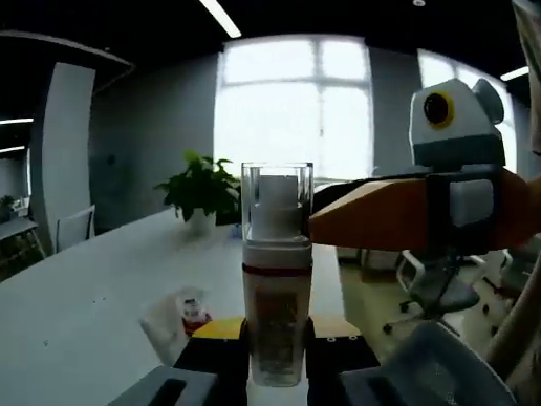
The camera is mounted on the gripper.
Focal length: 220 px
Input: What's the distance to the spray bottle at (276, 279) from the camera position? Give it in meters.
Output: 0.08 meters
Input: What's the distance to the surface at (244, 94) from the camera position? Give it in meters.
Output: 2.27 meters
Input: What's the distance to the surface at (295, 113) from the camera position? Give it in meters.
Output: 2.22 meters
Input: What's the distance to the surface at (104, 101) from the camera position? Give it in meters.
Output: 2.49 meters
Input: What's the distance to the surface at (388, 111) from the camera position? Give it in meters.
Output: 1.98 meters
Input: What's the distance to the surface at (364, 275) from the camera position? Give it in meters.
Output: 2.05 meters
